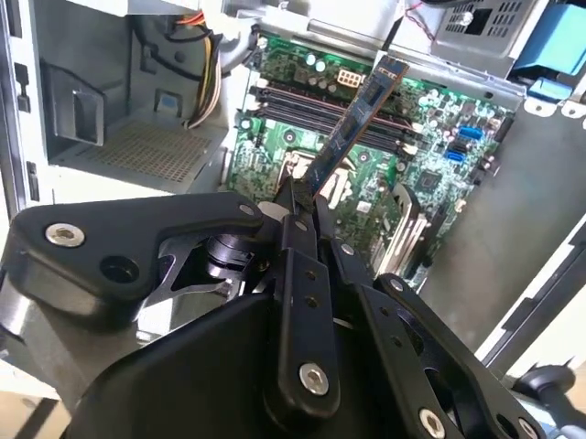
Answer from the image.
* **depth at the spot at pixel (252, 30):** 30.4 cm
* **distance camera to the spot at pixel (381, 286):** 11.3 cm
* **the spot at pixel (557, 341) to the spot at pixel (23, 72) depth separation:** 30.5 cm
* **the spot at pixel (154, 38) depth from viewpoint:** 32.0 cm
